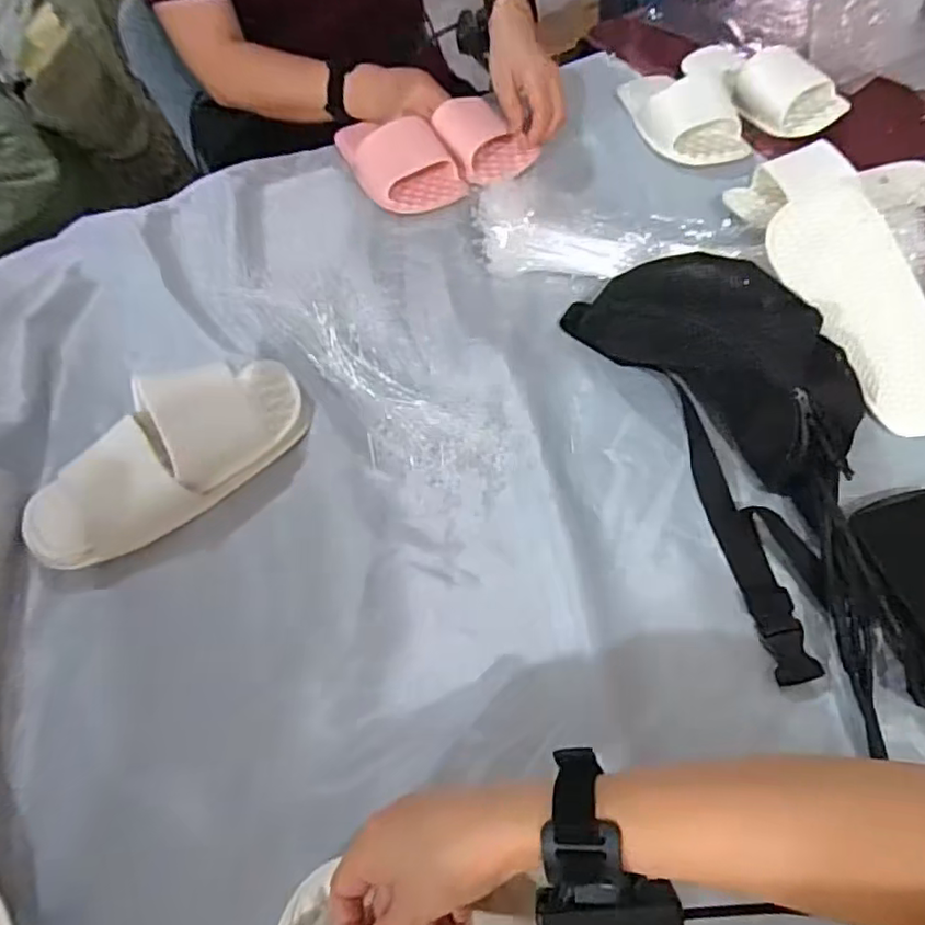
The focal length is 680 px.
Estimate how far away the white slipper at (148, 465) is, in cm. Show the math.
Opposite edges: (28, 551), (283, 364)
True size across the line of sight: about 24.9 cm
Size in pixels = sqrt((283 - 28)^2 + (551 - 364)^2) = 316 px
Distance from the camera = focal length * true size / size in pixels = 680 * 24.9 / 316 = 53.6 cm
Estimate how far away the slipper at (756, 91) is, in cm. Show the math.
Opposite edges: (708, 46), (821, 132)
True size across the line of sight: about 17.0 cm
Size in pixels = sqrt((821 - 708)^2 + (132 - 46)^2) = 142 px
Distance from the camera = focal length * true size / size in pixels = 680 * 17.0 / 142 = 81.4 cm
